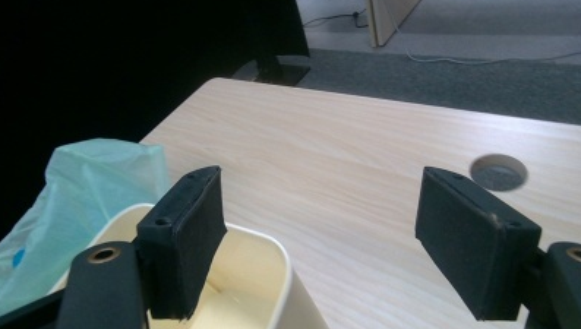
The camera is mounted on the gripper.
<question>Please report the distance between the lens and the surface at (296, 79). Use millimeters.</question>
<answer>1714 mm.</answer>
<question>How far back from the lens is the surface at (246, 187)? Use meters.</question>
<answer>0.418 m.</answer>
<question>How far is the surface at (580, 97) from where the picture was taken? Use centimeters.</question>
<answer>113.1 cm.</answer>
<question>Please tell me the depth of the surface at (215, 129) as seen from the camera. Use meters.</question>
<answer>0.534 m.</answer>
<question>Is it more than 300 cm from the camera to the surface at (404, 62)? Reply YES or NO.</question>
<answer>NO.</answer>
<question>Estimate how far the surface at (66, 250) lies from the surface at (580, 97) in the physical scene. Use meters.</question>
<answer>1.534 m.</answer>
